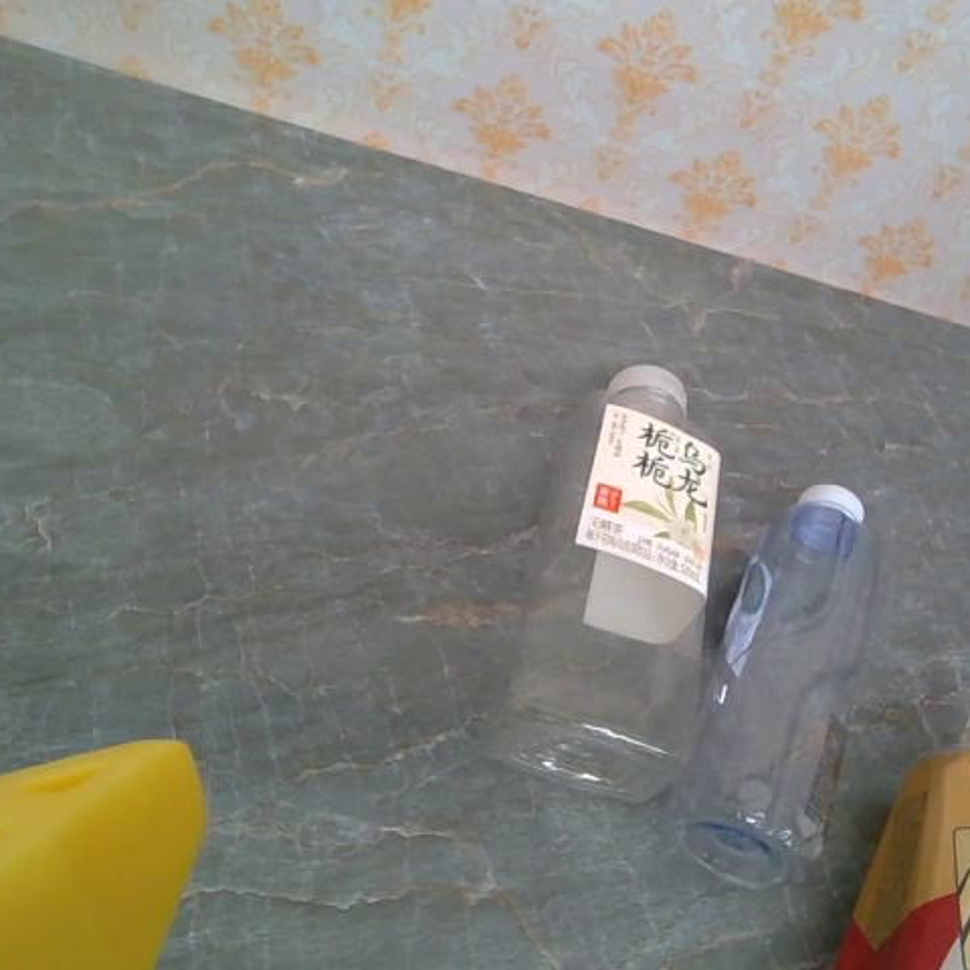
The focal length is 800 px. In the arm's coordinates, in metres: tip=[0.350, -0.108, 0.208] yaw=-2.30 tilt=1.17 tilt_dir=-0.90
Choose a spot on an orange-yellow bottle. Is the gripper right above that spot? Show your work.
Orange-yellow bottle: at (932, 910)
Going straight down, the gripper lands: below the picture
Gap right in the picture: about 0.170 m
Gap up in the picture: about 0.023 m
Picture right, in the arm's axes = (cos(yaw), sin(yaw)) = (cos(-2.30), sin(-2.30)) = (-0.666, -0.746)
Picture up, in the arm's axes = (-sin(yaw), cos(yaw)) = (0.746, -0.666)
Move = gap right * picture right + gap up * picture up = 0.170 * (-0.666, -0.746) + 0.023 * (0.746, -0.666) = (-0.096, -0.142) m
Target = tip + move = (0.350, -0.108) + (-0.096, -0.142) = (0.254, -0.250) m
Distance to move = sqrt((-0.096)^2 + (-0.142)^2) = 0.171 m
Lined up (within 0.02 m)? 0.171 >= 0.02, so no
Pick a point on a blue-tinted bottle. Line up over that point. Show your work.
Blue-tinted bottle: at (762, 762)
Going straight down, the gripper lands: below the picture
Gap right in the picture: about 0.113 m
Gap up in the picture: about 0.064 m
Picture right, in the arm's axes = (cos(yaw), sin(yaw)) = (cos(-2.30), sin(-2.30)) = (-0.666, -0.746)
Picture up, in the arm's axes = (-sin(yaw), cos(yaw)) = (0.746, -0.666)
Move = gap right * picture right + gap up * picture up = 0.113 * (-0.666, -0.746) + 0.064 * (0.746, -0.666) = (-0.028, -0.127) m
Target = tip + move = (0.350, -0.108) + (-0.028, -0.127) = (0.322, -0.235) m
Distance to move = sqrt((-0.028)^2 + (-0.127)^2) = 0.130 m
Lined up before the move (within 0.02 m)? 0.130 >= 0.02, so no
